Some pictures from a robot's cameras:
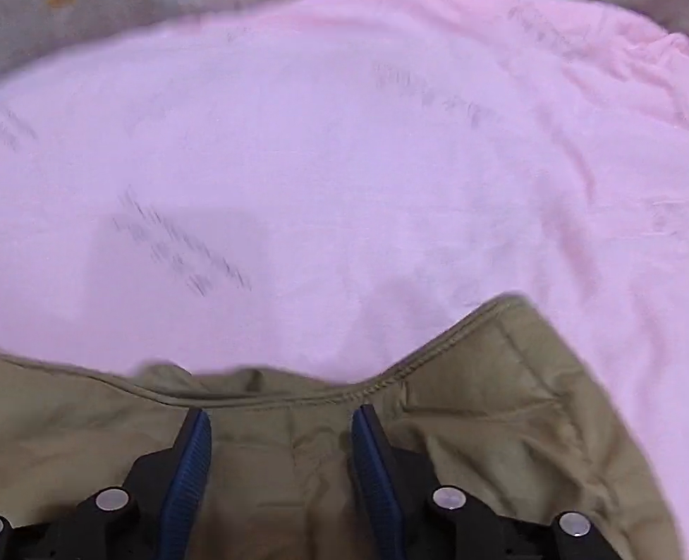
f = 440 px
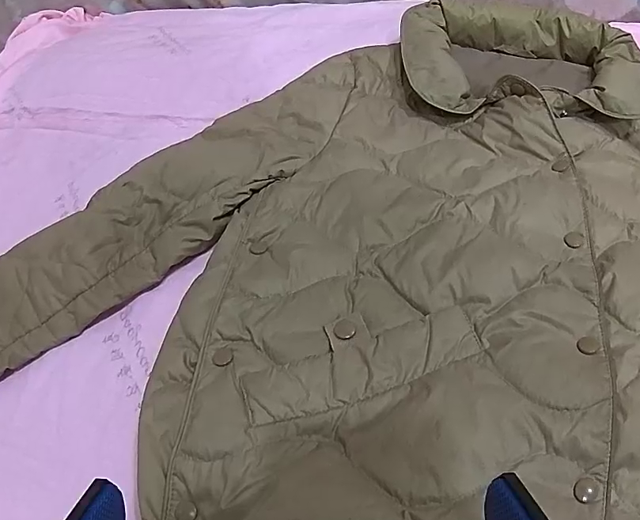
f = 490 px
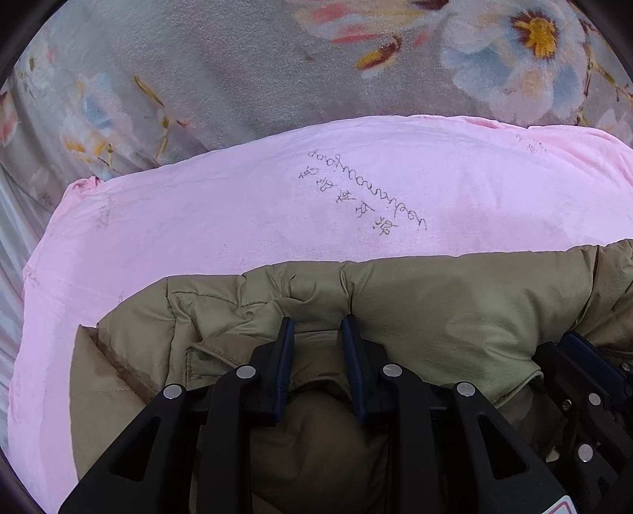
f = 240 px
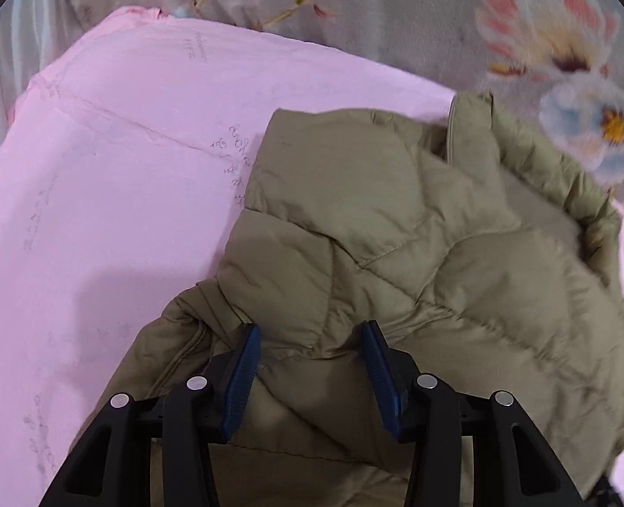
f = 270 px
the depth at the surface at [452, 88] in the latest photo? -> 287 mm
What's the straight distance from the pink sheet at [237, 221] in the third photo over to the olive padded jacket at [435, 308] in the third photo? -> 145 mm
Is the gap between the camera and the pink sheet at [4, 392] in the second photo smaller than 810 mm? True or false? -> true
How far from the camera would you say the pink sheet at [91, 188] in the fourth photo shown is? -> 173 mm
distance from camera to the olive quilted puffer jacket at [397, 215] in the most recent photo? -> 130 mm
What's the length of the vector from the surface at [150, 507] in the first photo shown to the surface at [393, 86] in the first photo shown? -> 306 mm
